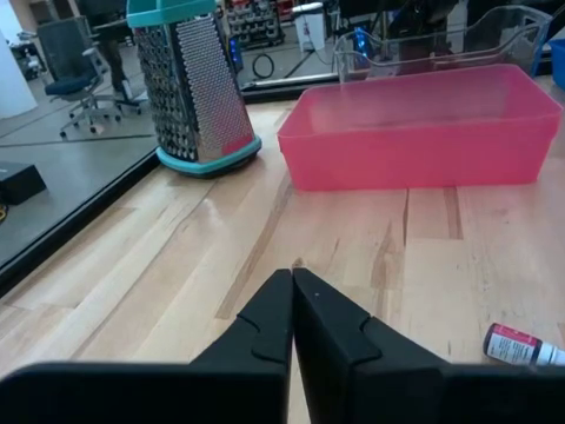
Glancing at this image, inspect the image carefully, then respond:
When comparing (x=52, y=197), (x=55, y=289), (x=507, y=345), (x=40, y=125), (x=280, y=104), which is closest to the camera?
(x=507, y=345)

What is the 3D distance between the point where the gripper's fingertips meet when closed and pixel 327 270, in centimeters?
20.5

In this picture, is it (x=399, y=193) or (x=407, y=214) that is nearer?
(x=407, y=214)

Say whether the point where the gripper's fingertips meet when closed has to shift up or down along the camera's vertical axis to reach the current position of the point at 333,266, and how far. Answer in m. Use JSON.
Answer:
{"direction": "down", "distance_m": 0.024}

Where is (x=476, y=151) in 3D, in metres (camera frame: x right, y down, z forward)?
(0.174, -0.055, 0.354)

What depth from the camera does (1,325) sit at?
0.311 metres

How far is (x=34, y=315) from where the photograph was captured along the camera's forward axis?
317mm

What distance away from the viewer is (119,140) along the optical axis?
12.145 feet

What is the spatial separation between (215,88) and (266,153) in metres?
0.118

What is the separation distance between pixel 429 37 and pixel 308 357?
2.117ft

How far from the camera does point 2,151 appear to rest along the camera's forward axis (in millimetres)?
3740

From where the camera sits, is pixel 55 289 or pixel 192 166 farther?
pixel 192 166

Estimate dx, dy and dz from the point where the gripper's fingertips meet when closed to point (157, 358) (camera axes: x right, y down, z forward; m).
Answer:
(-0.090, 0.082, 0.149)

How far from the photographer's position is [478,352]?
0.748 ft

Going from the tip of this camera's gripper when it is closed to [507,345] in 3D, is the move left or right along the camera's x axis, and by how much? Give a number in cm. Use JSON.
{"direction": "right", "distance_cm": 11.8}

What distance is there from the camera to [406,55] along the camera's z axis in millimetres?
637

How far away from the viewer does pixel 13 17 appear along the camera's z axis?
4367mm

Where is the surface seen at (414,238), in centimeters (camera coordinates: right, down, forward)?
(11.0, 2.2, 32.7)

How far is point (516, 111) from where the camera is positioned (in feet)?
1.459

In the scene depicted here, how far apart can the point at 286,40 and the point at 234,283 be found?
4.900 meters

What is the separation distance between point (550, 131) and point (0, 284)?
1.699 ft

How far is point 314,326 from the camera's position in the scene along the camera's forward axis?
7.9 centimetres

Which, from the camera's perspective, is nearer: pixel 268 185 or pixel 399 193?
pixel 399 193

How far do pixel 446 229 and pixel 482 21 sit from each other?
0.413 m

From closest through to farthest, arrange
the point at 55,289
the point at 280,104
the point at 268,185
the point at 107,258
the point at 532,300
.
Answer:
1. the point at 532,300
2. the point at 55,289
3. the point at 107,258
4. the point at 268,185
5. the point at 280,104

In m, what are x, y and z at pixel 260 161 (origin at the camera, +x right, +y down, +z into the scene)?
(-0.030, -0.067, 0.515)

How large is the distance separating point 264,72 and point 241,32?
80.7 cm
